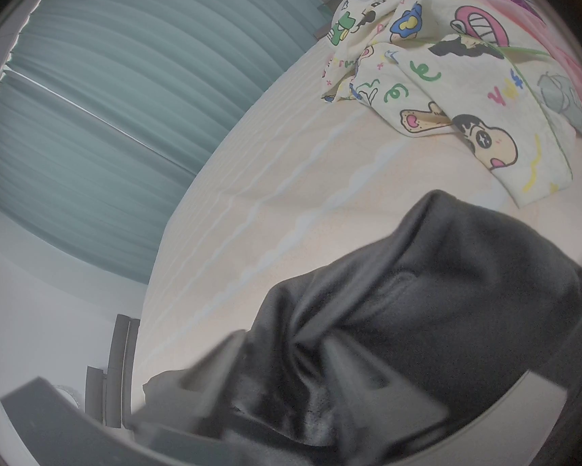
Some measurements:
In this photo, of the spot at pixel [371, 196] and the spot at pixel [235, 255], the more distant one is the spot at pixel [235, 255].
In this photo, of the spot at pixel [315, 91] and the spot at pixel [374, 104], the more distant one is the spot at pixel [315, 91].
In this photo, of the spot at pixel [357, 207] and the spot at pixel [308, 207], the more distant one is the spot at pixel [308, 207].
